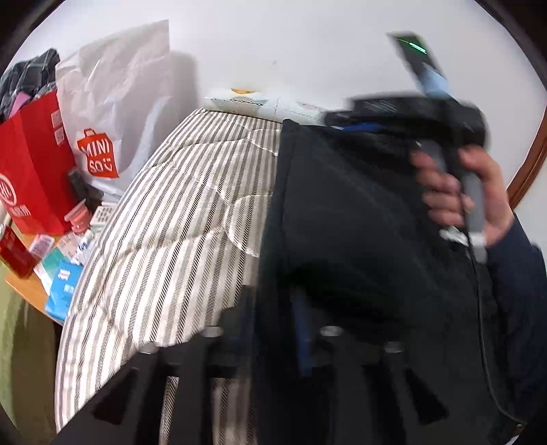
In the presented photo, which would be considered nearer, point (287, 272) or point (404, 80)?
point (287, 272)

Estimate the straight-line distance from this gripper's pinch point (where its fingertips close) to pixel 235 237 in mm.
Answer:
47

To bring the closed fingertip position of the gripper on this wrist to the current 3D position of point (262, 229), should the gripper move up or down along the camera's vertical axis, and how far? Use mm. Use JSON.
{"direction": "up", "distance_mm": 40}

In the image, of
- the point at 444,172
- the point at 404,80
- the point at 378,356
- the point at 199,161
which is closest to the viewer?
the point at 378,356

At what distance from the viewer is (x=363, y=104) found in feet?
0.43

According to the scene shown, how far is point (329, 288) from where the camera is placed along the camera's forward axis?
12.9 cm

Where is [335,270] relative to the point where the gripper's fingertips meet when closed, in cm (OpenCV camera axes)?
(4.3, -1.3, 0.2)

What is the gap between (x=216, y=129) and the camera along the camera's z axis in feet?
0.80

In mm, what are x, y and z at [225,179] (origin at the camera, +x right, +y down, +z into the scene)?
(-42, -53, 187)

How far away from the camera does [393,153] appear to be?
26.3 centimetres

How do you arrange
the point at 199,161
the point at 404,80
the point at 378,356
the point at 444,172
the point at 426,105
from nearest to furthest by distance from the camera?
the point at 378,356 < the point at 426,105 < the point at 444,172 < the point at 199,161 < the point at 404,80

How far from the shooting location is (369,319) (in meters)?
0.12

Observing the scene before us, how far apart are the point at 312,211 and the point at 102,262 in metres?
0.16

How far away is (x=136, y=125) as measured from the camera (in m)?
0.23

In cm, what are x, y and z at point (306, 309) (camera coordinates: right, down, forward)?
(1.8, 3.7, 10.2)

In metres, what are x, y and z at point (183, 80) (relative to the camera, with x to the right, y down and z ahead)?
(-0.146, -0.259, 0.258)

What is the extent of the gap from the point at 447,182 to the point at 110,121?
1.319ft

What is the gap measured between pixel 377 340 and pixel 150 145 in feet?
1.20

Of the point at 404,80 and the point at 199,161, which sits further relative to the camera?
the point at 404,80

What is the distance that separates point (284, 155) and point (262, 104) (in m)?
0.13

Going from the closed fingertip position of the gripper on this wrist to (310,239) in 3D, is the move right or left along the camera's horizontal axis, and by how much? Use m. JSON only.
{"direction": "right", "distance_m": 0.028}

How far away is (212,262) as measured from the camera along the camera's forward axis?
5.29 inches

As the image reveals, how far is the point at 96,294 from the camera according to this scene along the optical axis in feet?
0.32

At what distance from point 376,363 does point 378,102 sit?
0.17 metres

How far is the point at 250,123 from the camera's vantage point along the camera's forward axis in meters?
0.28

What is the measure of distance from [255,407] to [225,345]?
1.73 inches

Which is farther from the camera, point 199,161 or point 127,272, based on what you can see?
point 199,161
